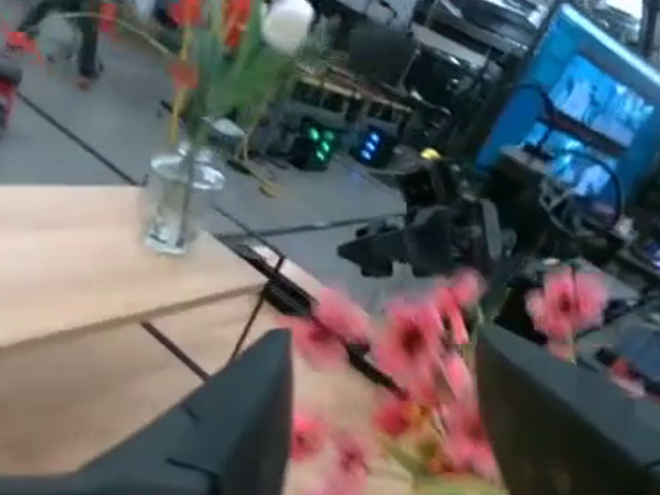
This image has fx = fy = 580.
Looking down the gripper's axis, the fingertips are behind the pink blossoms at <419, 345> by 9.0 centimeters.
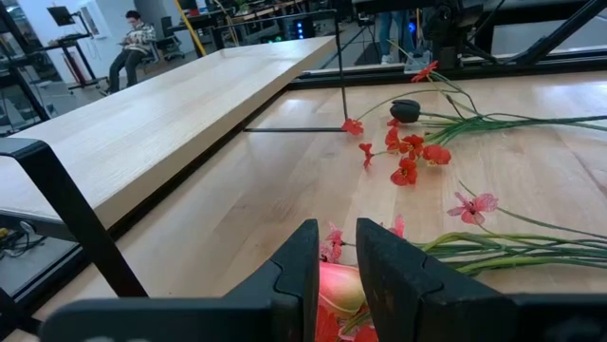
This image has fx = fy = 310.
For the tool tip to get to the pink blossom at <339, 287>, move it 1.0 centimeters to the right, 7.6 centimeters down and 5.9 centimeters forward.
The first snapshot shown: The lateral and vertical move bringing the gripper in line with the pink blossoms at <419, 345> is 2.4 centimeters to the right and 5.2 centimeters down.
